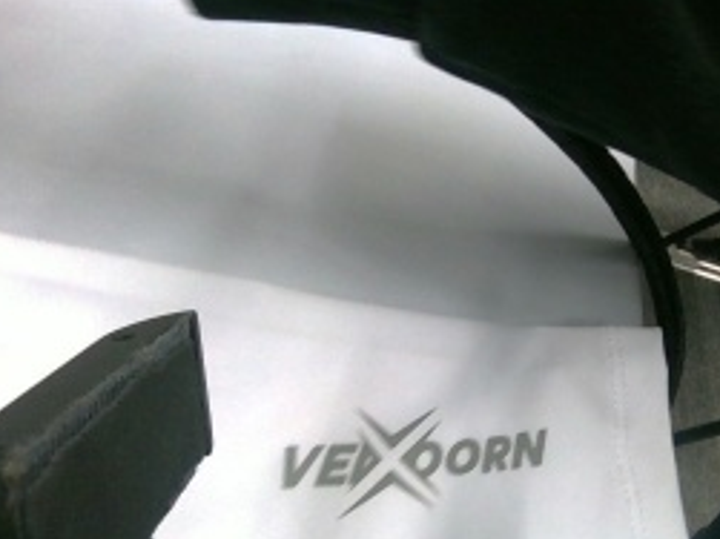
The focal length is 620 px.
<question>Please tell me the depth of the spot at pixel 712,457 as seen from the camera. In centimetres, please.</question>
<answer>94.5 centimetres</answer>
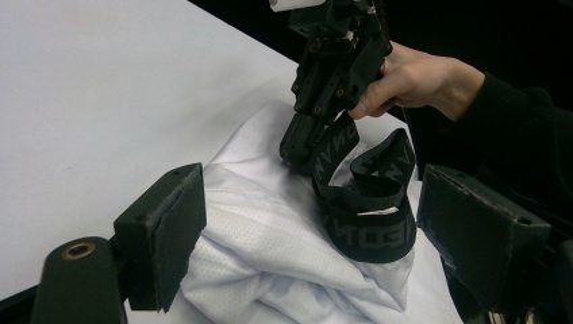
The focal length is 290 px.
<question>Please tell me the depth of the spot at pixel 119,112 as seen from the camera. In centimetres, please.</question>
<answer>23.8 centimetres</answer>
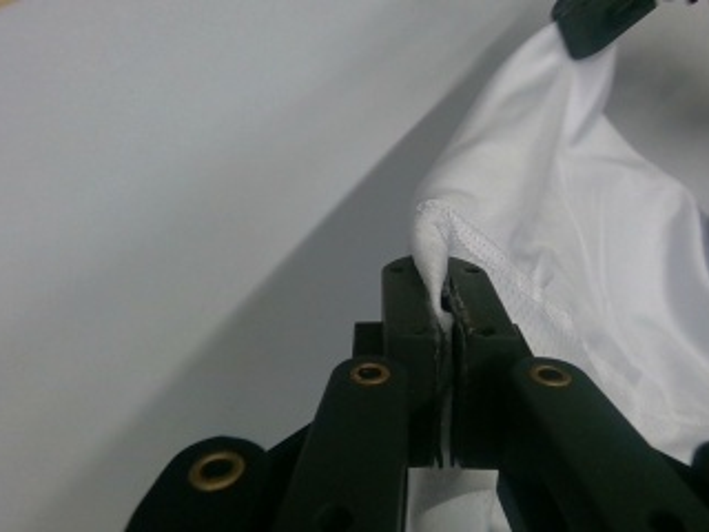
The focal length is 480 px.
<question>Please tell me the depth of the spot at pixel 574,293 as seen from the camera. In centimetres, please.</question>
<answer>19.5 centimetres</answer>
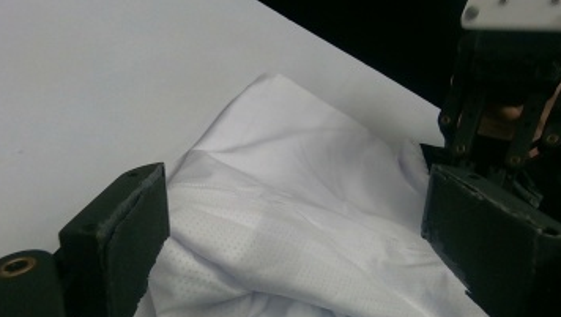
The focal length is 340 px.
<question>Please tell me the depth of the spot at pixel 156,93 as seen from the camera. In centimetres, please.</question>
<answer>24.7 centimetres</answer>
